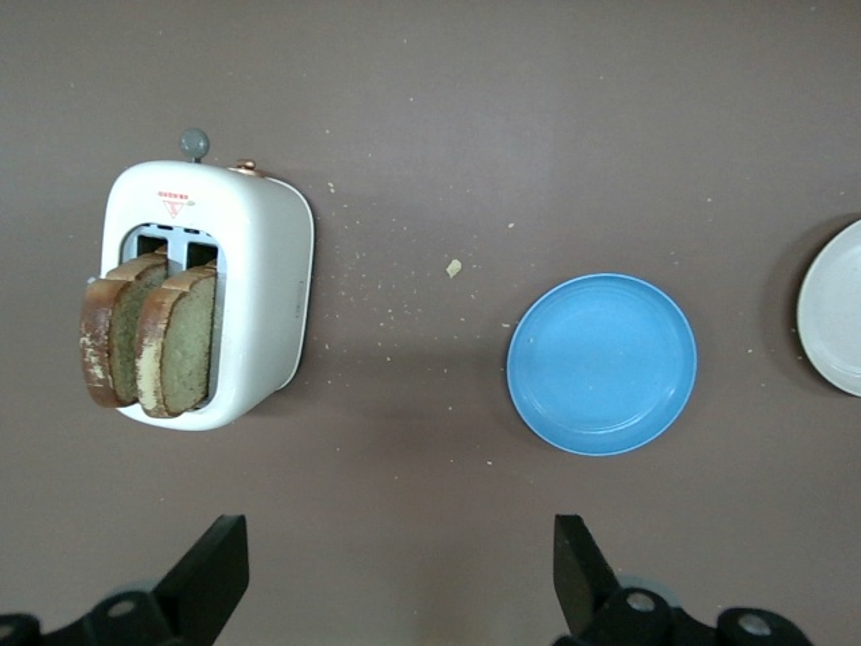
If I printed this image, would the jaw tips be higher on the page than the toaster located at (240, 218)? no
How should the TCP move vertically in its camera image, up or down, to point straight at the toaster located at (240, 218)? up
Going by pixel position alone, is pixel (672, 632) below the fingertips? yes
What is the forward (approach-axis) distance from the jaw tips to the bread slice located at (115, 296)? 19.7 cm
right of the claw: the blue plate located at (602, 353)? yes
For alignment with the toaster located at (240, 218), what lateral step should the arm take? 14.3 cm to the left
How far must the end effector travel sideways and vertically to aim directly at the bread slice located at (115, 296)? 20.9 cm to the left and 6.7 cm up
